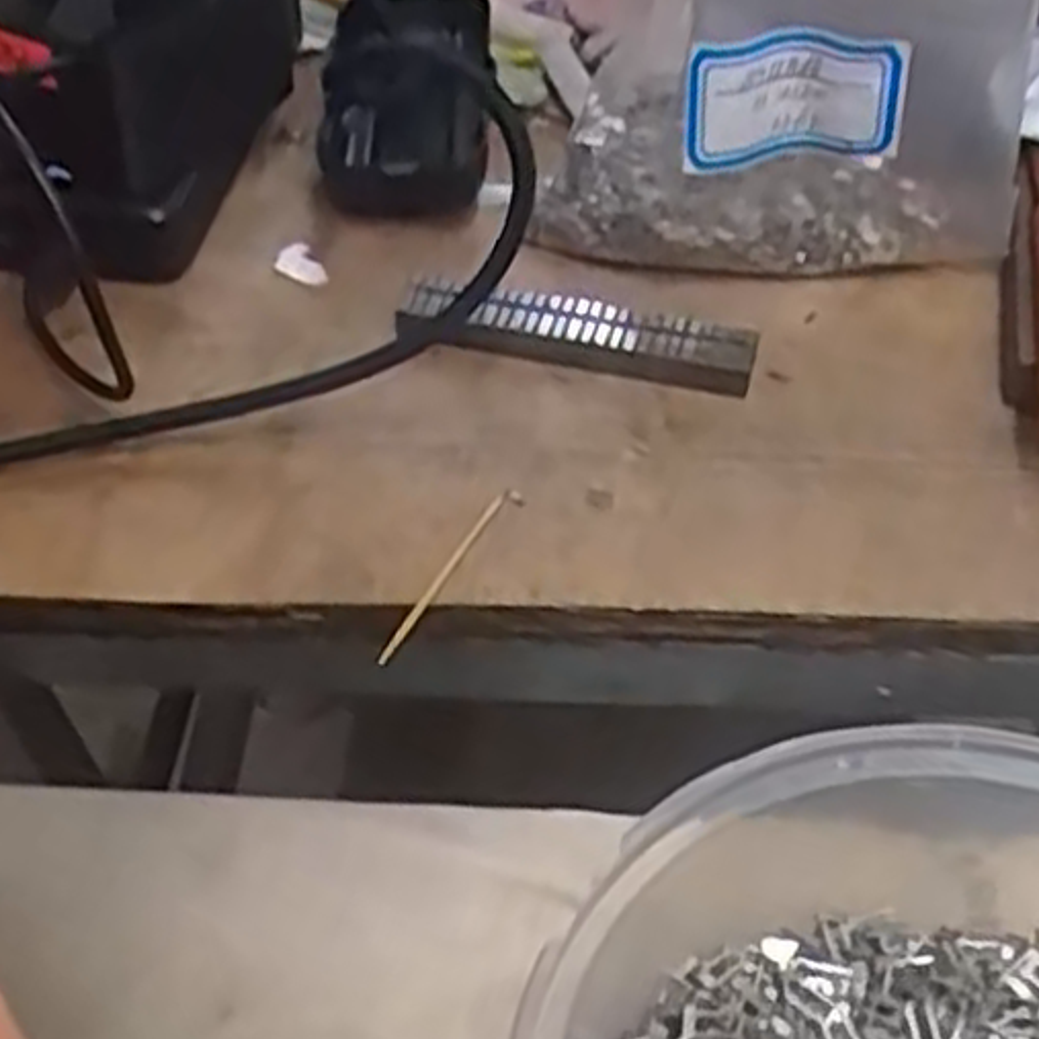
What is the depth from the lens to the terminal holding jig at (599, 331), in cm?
37.6
